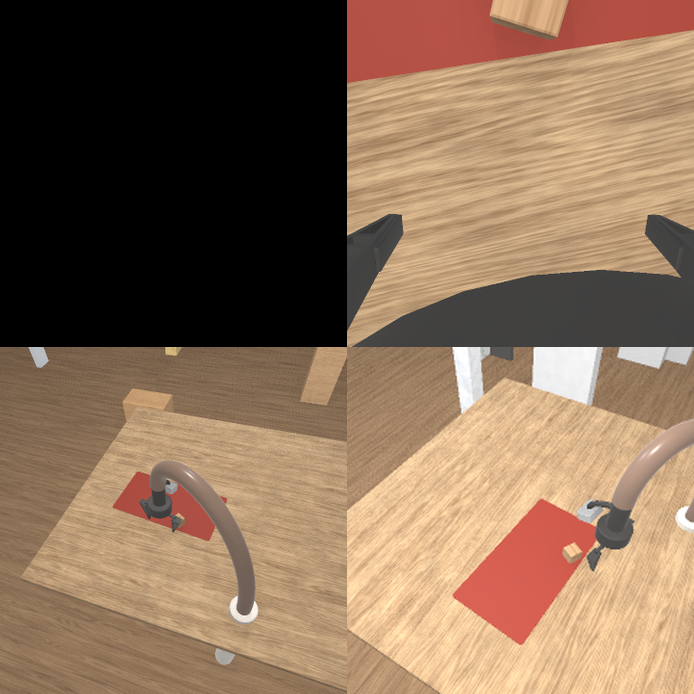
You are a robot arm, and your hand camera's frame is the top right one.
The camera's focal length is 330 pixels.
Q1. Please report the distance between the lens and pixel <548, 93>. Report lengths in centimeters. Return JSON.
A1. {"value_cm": 22}

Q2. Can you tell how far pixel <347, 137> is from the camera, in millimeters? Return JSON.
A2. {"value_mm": 223}

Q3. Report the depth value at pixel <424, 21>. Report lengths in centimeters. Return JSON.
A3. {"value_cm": 20}

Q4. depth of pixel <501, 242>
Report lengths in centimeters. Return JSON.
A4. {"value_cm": 26}

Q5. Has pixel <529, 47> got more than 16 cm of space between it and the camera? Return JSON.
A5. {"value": true}

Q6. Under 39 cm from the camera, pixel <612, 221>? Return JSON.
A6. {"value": true}

